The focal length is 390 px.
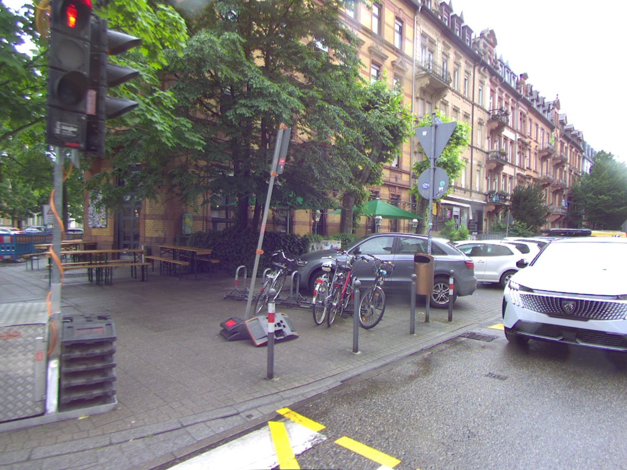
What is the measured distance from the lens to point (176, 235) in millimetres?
13750

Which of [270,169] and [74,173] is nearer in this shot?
[74,173]

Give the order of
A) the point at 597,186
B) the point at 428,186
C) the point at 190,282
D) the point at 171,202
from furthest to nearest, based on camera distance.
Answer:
1. the point at 597,186
2. the point at 171,202
3. the point at 190,282
4. the point at 428,186

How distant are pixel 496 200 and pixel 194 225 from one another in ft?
99.2

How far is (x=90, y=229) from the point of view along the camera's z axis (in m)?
14.2

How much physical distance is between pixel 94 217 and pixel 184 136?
9.45 m

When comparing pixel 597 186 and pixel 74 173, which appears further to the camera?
pixel 597 186

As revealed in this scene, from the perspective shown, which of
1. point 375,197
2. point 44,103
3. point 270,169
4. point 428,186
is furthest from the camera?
point 375,197

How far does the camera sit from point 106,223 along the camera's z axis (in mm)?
14106

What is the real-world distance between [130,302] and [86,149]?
470 centimetres

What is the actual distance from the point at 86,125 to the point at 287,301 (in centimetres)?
512

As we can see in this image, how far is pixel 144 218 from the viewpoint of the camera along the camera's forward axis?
13836mm

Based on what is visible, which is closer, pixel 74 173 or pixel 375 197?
pixel 74 173

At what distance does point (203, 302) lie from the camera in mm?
7464

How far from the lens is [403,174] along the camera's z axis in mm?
25548

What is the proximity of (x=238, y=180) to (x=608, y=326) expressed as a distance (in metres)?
7.93

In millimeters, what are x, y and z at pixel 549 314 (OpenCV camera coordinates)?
(3007, 973, 5029)

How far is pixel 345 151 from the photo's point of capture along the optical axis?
39.3 feet

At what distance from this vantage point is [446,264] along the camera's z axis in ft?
28.2

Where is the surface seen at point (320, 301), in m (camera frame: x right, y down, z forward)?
(0.11, 1.05, 6.32)

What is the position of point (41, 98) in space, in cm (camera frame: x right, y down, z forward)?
(-206, -99, 286)

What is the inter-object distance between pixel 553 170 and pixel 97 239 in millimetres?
59726

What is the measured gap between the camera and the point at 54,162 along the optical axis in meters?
3.02
